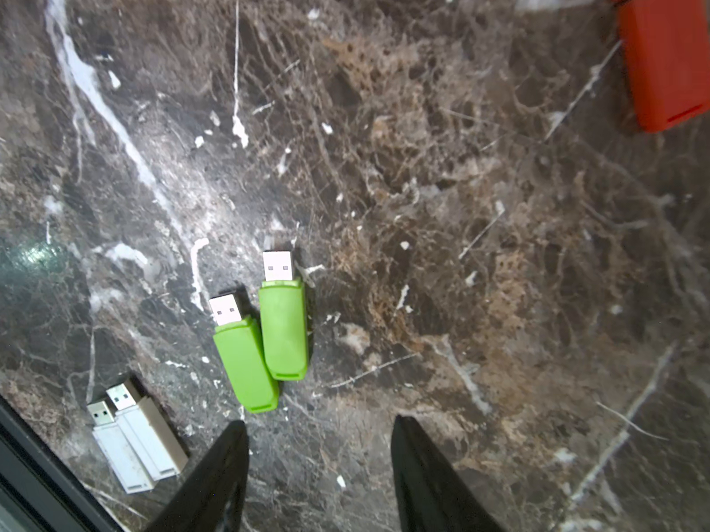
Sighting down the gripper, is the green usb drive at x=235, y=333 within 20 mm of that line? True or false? False
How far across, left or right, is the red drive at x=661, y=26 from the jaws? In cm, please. Maybe 9.9 cm to the right.
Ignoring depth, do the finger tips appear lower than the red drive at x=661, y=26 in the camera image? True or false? True.
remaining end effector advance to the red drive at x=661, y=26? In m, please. 0.045 m more.
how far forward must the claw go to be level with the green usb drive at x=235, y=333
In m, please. 0.040 m from the fingertips.
